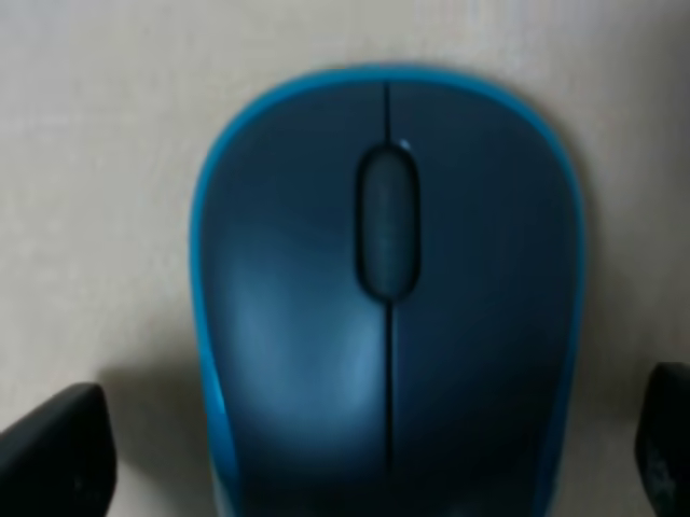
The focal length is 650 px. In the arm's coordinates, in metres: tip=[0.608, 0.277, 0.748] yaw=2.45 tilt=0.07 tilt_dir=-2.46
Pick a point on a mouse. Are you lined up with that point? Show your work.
Mouse: at (386, 234)
Going straight down, the gripper lands at: (368, 421)
Error right in the picture ≈ 0.002 m
Error up in the picture ≈ 0.042 m
Picture right, in the arm's axes = (cos(yaw), sin(yaw)) = (cos(2.45), sin(2.45)) = (-0.770, 0.638)
Picture up, in the arm's axes = (-sin(yaw), cos(yaw)) = (-0.638, -0.770)
Move = error right × picture right + error up × picture up = 0.002 × (-0.770, 0.638) + 0.042 × (-0.638, -0.770) = (-0.028, -0.031) m
Goal = tip + move = (0.608, 0.277) + (-0.028, -0.031) = (0.580, 0.246) m
Distance to move = √((-0.028)² + (-0.031)²) = 0.042 m
Lined up (within 0.02 m)? 0.042 ≥ 0.02, so no
